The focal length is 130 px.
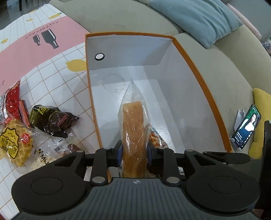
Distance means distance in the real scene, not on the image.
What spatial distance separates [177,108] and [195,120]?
0.058m

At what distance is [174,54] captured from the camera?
273 mm

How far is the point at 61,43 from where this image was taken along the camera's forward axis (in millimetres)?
309

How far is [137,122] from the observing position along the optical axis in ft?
0.472

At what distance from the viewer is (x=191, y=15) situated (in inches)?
16.99

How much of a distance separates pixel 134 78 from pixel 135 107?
0.591 feet

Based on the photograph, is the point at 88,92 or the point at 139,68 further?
the point at 139,68

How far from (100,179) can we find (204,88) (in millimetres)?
235

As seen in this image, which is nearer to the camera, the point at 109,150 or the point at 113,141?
the point at 109,150

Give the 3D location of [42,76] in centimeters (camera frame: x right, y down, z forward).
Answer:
(-24.6, -9.6, 25.2)

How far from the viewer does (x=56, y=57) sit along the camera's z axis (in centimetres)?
28.5

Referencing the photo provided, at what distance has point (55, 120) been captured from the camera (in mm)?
200

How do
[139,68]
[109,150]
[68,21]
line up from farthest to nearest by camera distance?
[68,21]
[139,68]
[109,150]

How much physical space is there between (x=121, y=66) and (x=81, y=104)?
142 millimetres

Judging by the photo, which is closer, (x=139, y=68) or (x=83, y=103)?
(x=83, y=103)

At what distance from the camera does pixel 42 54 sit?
0.913ft

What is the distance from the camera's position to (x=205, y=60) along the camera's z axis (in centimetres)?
42.3

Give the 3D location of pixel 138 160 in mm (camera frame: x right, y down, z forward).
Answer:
(2, 51, 129)

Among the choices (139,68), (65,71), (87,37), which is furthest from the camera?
(139,68)

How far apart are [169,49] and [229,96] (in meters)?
0.299

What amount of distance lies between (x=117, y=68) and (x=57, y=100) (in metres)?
0.170

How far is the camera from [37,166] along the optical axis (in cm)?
16.2

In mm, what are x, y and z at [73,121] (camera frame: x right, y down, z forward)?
(-128, 18, 236)
